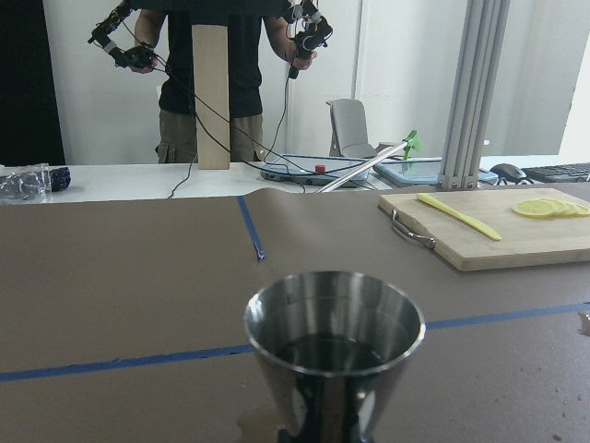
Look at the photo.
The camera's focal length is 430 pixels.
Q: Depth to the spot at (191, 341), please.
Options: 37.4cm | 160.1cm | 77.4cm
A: 37.4cm
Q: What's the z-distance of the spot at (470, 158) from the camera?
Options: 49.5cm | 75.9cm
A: 75.9cm
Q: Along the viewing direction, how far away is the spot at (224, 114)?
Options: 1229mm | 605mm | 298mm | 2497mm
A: 1229mm
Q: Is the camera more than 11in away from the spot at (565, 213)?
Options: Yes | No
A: Yes
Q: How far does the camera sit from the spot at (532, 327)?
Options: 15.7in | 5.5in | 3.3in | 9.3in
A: 15.7in
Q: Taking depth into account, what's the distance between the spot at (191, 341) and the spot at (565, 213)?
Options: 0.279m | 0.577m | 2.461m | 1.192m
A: 0.577m
